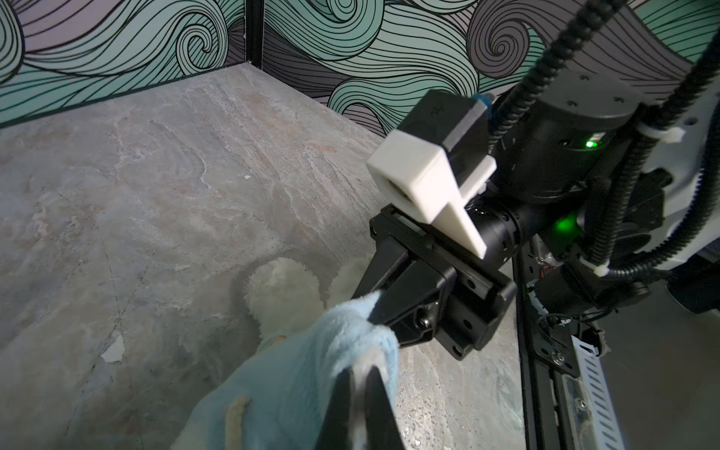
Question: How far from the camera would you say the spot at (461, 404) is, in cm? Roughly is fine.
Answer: It's roughly 28 cm from the lens.

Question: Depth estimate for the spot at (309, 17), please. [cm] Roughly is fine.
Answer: The depth is 58 cm.

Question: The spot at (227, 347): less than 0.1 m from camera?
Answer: no

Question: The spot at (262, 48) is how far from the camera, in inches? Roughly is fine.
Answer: Maybe 26 in.

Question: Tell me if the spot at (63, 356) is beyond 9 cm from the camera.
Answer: yes

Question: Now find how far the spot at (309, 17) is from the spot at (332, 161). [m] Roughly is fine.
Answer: Roughly 0.36 m.

